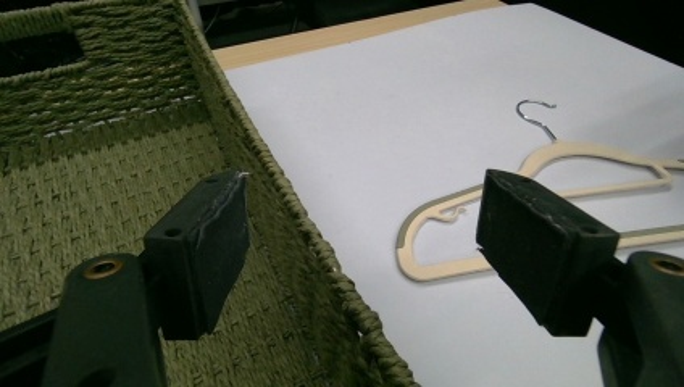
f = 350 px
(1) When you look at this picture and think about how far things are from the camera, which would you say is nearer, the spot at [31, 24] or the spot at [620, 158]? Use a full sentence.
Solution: Comparing how far the spot at [31, 24] and the spot at [620, 158] are from the camera, the nearer is the spot at [31, 24].
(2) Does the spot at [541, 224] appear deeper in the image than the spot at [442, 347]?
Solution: Nope.
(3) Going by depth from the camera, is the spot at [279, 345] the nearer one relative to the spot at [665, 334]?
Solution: Nope.
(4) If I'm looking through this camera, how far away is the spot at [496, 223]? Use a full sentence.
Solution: Looking through the camera, the spot at [496, 223] is about 3.8 in away.
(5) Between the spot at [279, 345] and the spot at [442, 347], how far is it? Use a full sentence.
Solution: The straight-line distance between the spot at [442, 347] and the spot at [279, 345] is 4.2 in.
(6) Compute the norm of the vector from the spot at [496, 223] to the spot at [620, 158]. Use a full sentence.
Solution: Taking depth into account, the spot at [496, 223] and the spot at [620, 158] are 14.4 in apart.
